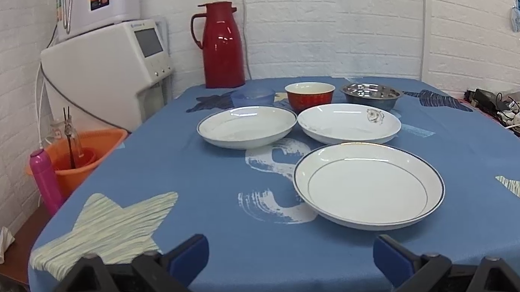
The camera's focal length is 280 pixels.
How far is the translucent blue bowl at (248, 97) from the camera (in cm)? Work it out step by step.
Actual size ~ 12.1 cm
Edge pixels: (231, 98), (274, 95)
Size in the image = sqrt((274 - 231)**2 + (98 - 95)**2) = 43 px
Depth = focal length * actual size / size in the image = 280 * 12.1 / 43 = 78.8 cm
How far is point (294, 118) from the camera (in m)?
0.495
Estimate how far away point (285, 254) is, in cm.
25.5
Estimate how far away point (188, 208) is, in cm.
31.8
